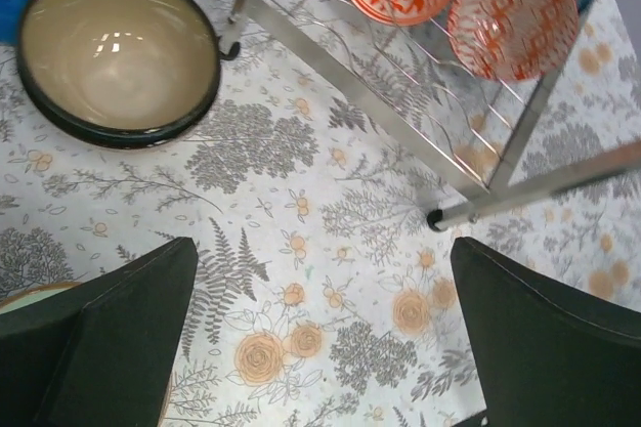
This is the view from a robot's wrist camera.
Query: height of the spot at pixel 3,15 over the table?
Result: It's 3.3 centimeters up.
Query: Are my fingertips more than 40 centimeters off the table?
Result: No.
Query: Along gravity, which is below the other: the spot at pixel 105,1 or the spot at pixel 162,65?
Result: It's the spot at pixel 162,65.
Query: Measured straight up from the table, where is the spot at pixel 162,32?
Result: Its height is 6.5 centimeters.
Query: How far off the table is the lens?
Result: It's 37.1 centimeters up.
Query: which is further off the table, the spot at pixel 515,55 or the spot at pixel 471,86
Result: The spot at pixel 515,55 is higher.
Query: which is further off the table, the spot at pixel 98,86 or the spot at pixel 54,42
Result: The spot at pixel 54,42 is higher.
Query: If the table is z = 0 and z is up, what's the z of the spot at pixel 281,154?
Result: Its height is 0.0 centimeters.
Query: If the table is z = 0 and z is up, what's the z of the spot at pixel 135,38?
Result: It's 4.9 centimeters up.
